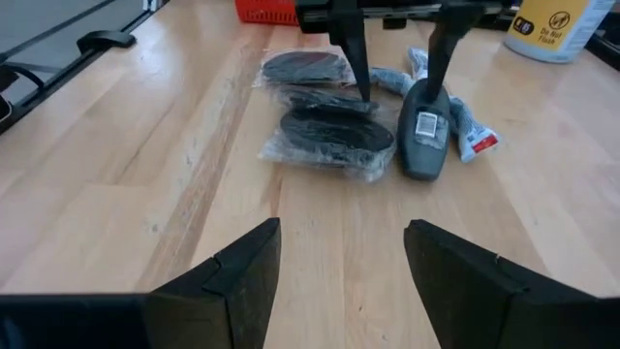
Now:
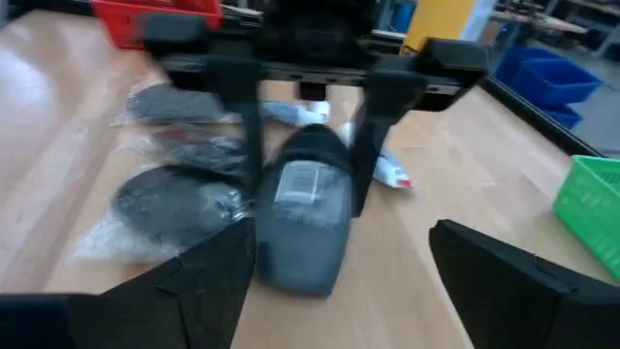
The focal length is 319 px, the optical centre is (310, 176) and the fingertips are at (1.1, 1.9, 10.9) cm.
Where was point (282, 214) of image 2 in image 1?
[418, 140]
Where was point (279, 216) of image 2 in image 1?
[416, 141]
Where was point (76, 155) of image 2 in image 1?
[224, 104]
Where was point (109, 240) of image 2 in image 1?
[281, 150]
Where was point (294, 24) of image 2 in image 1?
out of view
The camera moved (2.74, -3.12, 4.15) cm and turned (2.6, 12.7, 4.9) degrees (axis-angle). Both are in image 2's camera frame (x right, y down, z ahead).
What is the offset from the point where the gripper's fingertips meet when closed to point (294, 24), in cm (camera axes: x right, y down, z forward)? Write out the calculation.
Match in image 1: out of view, so can't triangulate
Depth ≈ 15.4 cm
Right of the camera = (x − centre x) × depth / focal length = (294 − 310) × 15.4 / 319 = -0.8 cm
Down from the camera = (y − centre y) × depth / focal length = (24 − 176) × 15.4 / 319 = -7.3 cm
Offset = (right, down, depth) − fingertips = (-0.8, -7.3, 15.4) − (1.1, 1.9, 10.9) = (-1.9, -9.2, 4.5) cm
Would the fingertips close on that exact spot? no
